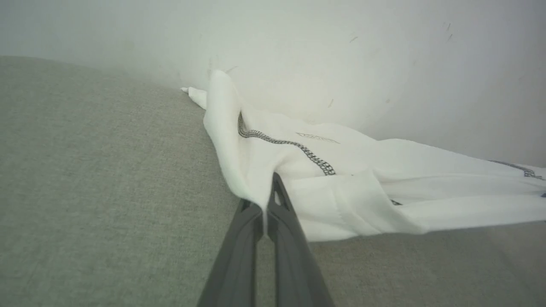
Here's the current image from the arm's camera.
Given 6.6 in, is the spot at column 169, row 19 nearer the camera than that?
no
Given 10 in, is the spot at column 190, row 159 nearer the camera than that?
yes
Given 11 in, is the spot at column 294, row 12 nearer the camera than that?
no
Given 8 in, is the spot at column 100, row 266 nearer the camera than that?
yes
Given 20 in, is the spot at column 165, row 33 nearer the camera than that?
yes
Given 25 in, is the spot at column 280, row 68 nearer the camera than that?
yes
